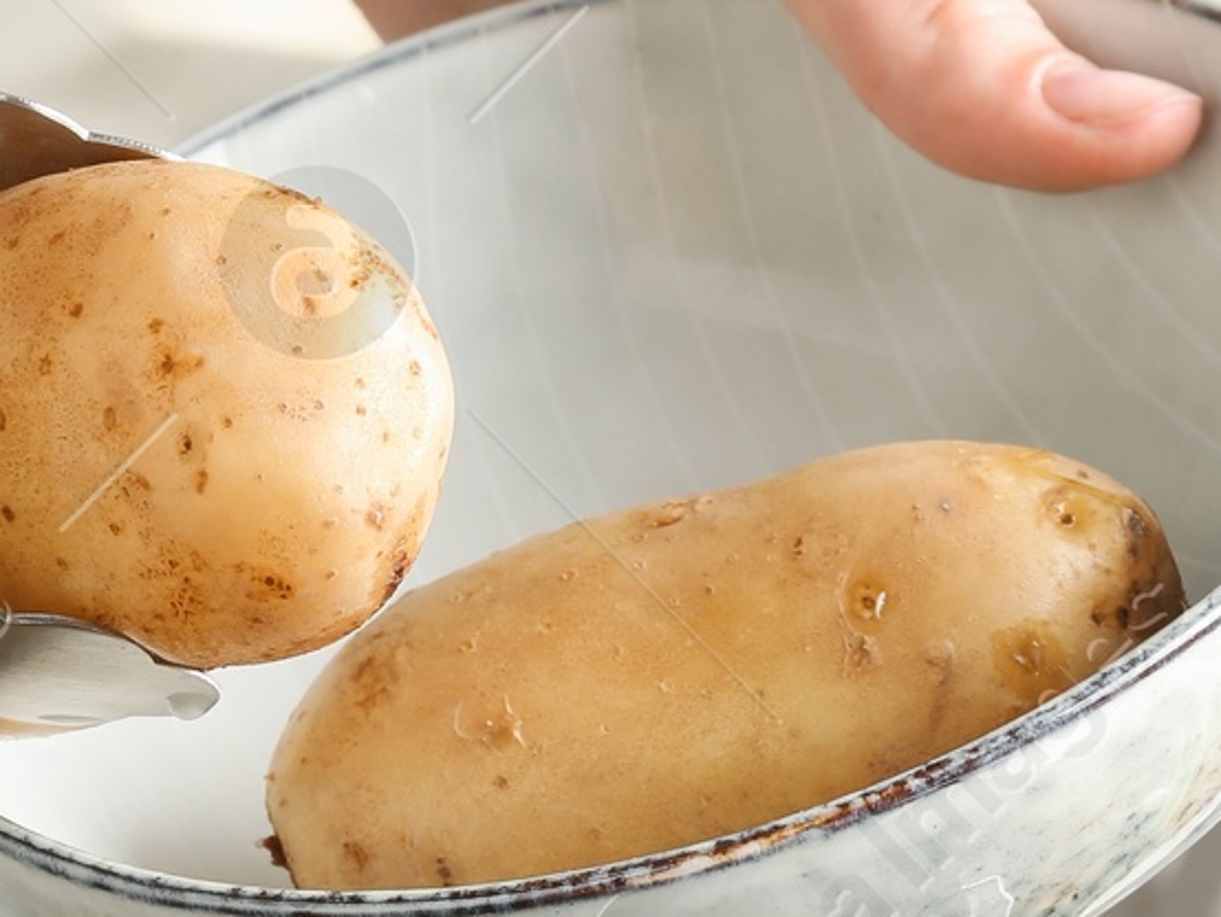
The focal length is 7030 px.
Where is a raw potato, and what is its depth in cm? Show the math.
Location: (715, 671)
Edges: (269, 796), (1158, 532)
Size in pixels = √((1158 - 269)² + (796 - 532)²) = 927 px
True size ≈ 9.5 cm
Depth = focal length · true size / size in pixels = 7030 · 9.5 / 927 = 72.0 cm
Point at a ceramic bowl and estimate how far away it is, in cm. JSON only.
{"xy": [750, 353], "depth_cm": 80.1}
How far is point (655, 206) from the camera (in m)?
0.802
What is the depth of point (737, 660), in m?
0.720
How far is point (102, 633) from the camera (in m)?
0.705
